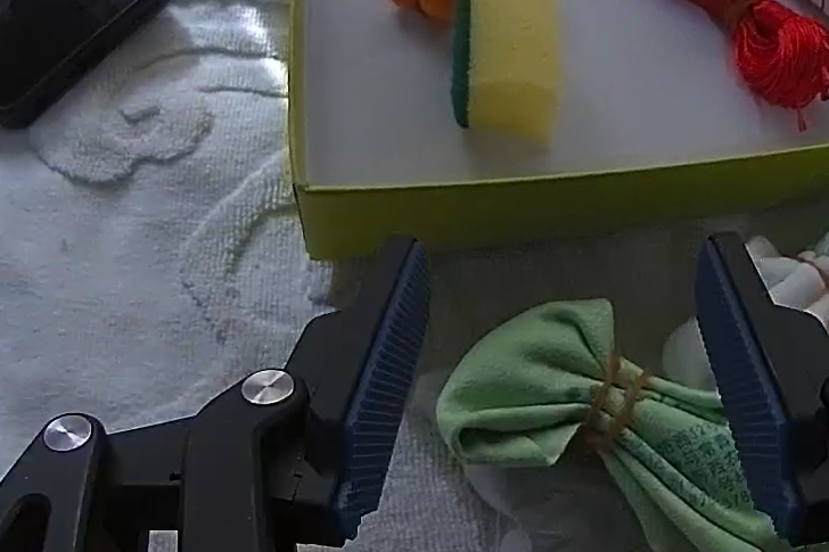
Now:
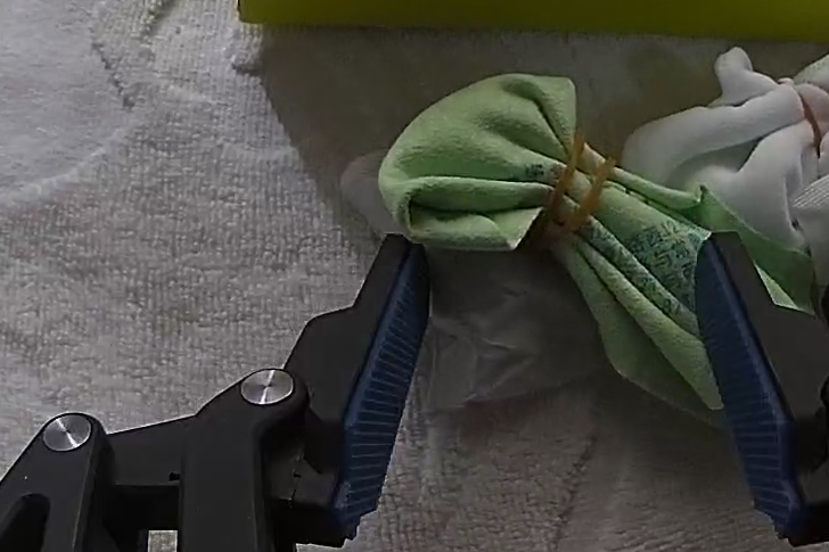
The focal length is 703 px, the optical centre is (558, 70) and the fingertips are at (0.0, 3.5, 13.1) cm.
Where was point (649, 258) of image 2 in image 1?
[678, 459]
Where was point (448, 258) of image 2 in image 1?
[497, 471]
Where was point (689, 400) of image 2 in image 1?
out of view
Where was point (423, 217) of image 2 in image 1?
[473, 441]
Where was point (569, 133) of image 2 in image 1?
[606, 353]
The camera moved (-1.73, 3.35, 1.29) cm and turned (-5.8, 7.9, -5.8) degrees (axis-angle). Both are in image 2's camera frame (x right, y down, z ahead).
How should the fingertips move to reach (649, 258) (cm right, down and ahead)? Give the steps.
Same point in image 1: (678, 459)
Lens distortion: too large to triangulate
Estimated depth ≈ 12.3 cm
Right of the camera ≈ 1.7 cm
Down from the camera ≈ 3.4 cm
Offset = (right, down, depth) - fingertips = (1.7, 3.4, 12.3) - (0.0, 3.5, 13.1) = (1.7, -0.1, -0.8) cm
If I closed now, would that point be between the fingertips? yes
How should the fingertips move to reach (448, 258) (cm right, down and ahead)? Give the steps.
Same point in image 1: (497, 471)
Lens distortion: too large to triangulate
Estimated depth ≈ 11.9 cm
Right of the camera = (x - centre x) * depth / focal length = (448 - 558) * 11.9 / 703 = -1.9 cm
Down from the camera = (y - centre y) * depth / focal length = (258 - 70) * 11.9 / 703 = 3.2 cm
Offset = (right, down, depth) - fingertips = (-1.9, 3.2, 11.9) - (0.0, 3.5, 13.1) = (-1.9, -0.3, -1.2) cm
If I closed now, would that point be between the fingertips? yes
